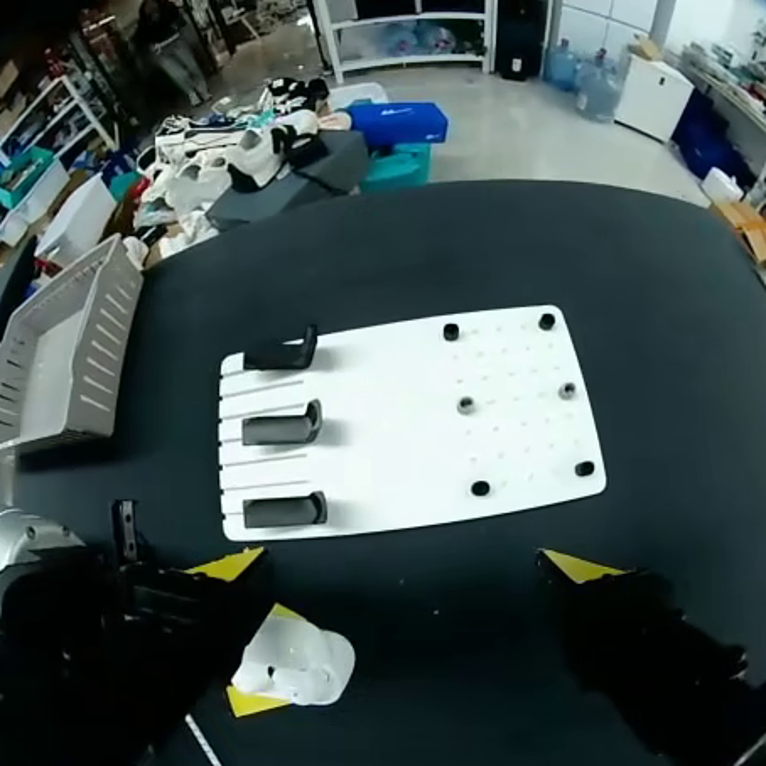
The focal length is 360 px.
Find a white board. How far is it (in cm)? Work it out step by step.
Pixel: (395, 459)
Edges: (386, 324), (418, 524)
Apparent span = √((418 − 386)² + (524 − 324)²) = 203 px
Real span ≈ 15.7 cm
Depth = focal length × real span / apparent span = 360 × 15.7 / 203 = 27.8 cm
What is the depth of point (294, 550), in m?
0.251
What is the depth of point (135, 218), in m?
0.721
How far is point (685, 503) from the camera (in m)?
0.231
